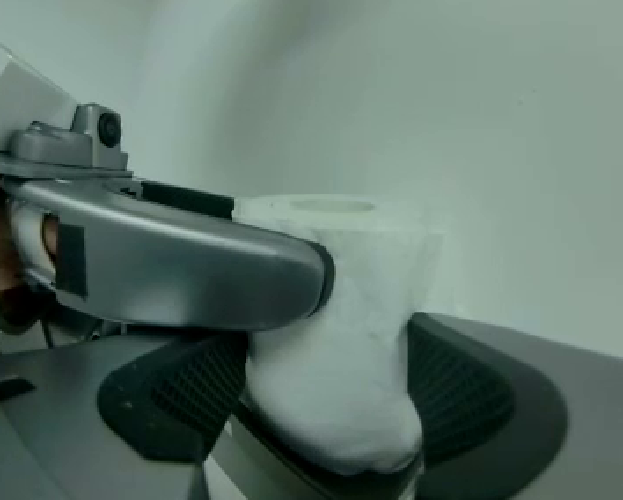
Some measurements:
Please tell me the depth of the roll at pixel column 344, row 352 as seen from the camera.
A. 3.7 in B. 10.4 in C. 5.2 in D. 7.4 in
A.
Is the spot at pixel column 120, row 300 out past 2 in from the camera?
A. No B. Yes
B.
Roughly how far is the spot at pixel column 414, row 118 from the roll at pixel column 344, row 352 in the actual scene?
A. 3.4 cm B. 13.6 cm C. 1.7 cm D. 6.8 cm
B.
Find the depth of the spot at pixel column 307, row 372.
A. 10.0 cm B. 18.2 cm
A.
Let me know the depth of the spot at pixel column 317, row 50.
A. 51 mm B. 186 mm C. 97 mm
B.
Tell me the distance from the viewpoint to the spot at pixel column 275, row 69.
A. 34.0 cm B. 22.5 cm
B.
